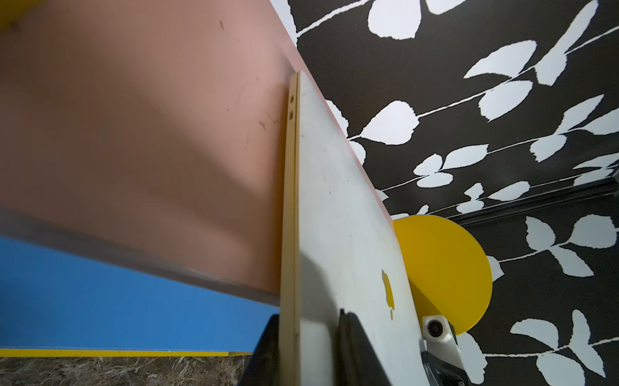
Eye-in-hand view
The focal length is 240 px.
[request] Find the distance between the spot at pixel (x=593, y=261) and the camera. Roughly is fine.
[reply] approx. 23 inches
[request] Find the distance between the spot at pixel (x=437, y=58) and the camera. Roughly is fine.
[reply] approx. 13 inches
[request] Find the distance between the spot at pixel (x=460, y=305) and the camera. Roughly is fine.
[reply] approx. 15 inches
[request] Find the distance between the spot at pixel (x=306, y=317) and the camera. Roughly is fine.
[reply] approx. 3 inches
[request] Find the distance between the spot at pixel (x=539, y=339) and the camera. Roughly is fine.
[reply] approx. 22 inches
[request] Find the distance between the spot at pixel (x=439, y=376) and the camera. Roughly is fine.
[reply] approx. 10 inches
